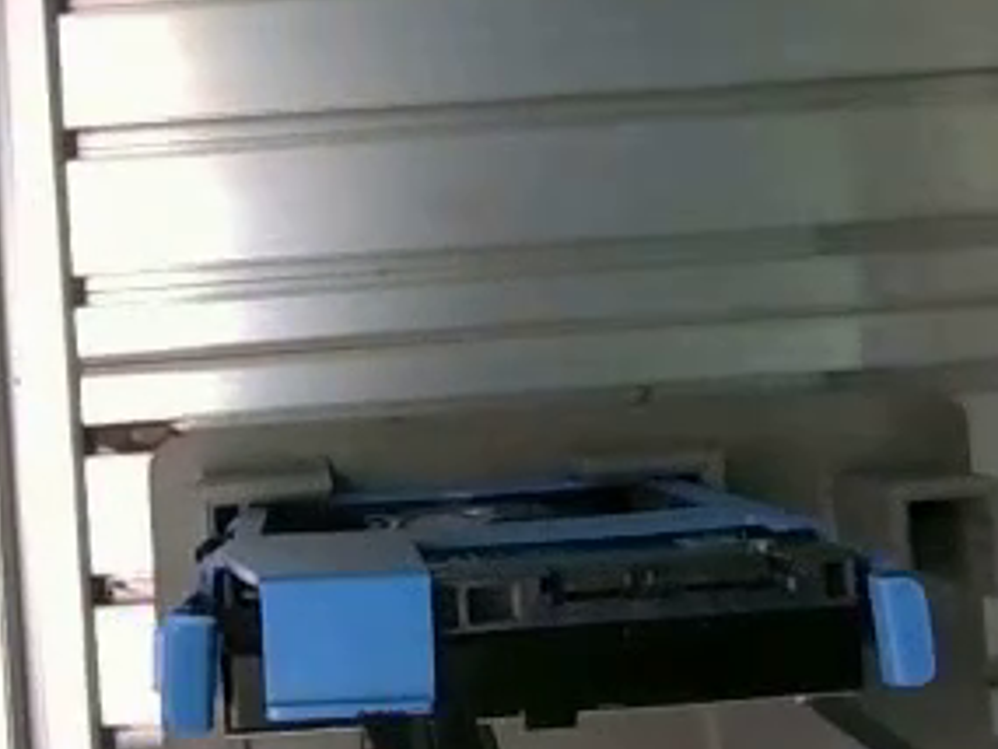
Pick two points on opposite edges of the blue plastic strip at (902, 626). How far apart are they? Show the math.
Actual span ≈ 1.7 cm
Opposite edges: (896, 572), (910, 687)
Apparent span = √((910 − 896)² + (687 − 572)²) = 116 px
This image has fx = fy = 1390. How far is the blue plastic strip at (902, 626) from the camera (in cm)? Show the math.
Distance = focal length × actual span / apparent span = 1390 × 1.7 / 116 = 20.4 cm
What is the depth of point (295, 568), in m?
0.220
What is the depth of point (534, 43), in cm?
37.6
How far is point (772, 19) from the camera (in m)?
0.378
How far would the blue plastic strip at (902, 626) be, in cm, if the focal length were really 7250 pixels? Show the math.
Distance = focal length × actual span / apparent span = 7250 × 1.7 / 116 = 106.2 cm
